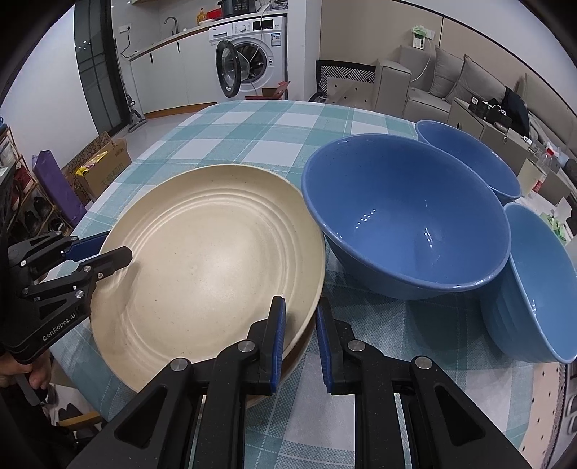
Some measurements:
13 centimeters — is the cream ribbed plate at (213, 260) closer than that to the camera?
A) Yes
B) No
B
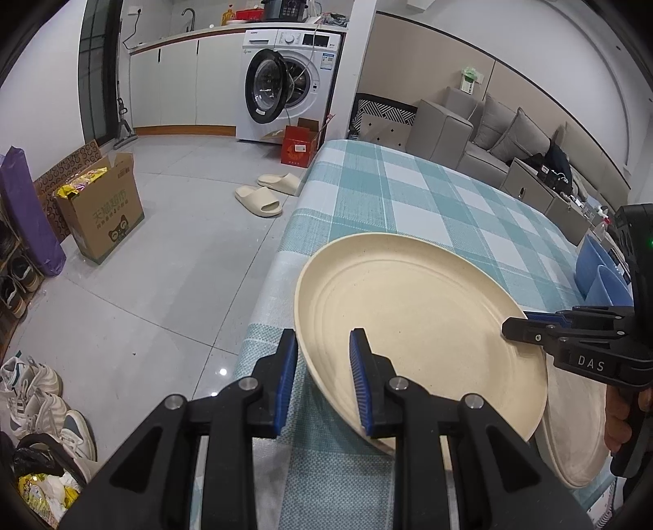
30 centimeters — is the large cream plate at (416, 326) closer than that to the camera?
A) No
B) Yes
B
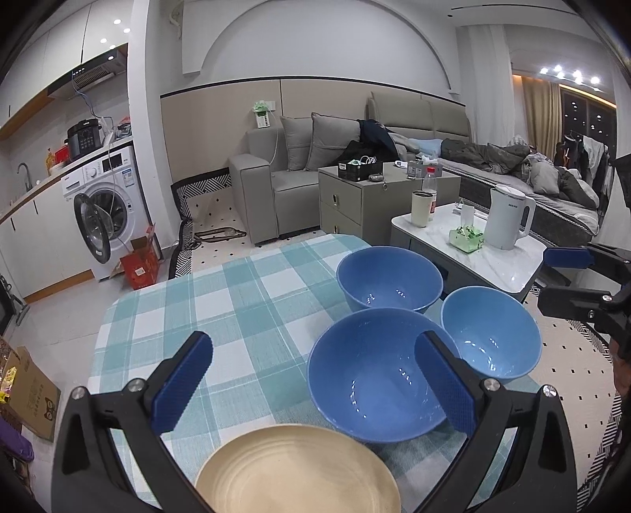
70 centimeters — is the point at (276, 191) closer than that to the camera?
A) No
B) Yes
A
